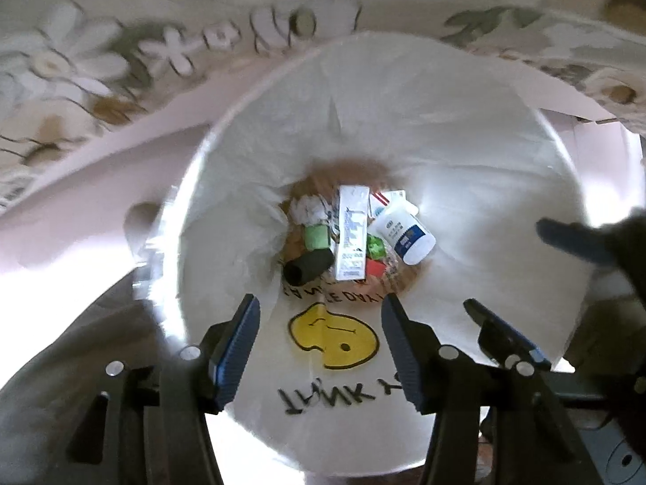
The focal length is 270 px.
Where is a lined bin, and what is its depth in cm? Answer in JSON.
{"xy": [476, 151], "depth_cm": 17.5}
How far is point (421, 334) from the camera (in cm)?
8.8
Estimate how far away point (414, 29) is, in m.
0.09
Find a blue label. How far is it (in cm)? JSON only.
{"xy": [410, 240], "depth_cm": 30.5}
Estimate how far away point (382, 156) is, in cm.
31.0
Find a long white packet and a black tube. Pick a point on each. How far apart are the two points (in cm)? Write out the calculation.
Long white packet: at (351, 234), depth ≈ 34.1 cm
Black tube: at (309, 266), depth ≈ 32.0 cm
Difference across the image ≈ 6.4 cm
Depth difference = 34.1 − 32.0 = 2.1 cm
Straight-line distance = √(difference across the image² + depth difference²) = √(6.4² + 2.1²) = 6.7 cm
